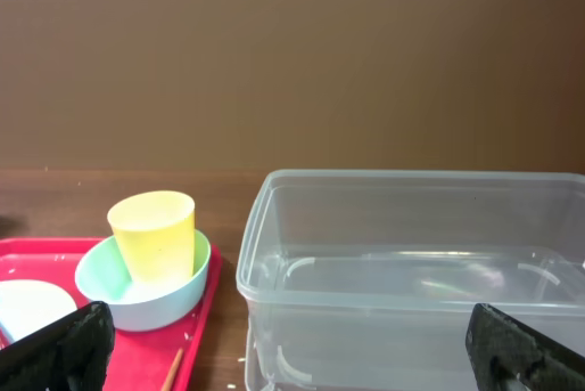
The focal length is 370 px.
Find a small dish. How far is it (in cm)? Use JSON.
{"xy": [148, 306], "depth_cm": 29.9}
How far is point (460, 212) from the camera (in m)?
0.391
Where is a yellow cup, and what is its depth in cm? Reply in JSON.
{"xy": [150, 219], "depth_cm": 33.6}
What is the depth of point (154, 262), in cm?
32.5
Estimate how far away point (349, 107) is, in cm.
57.5
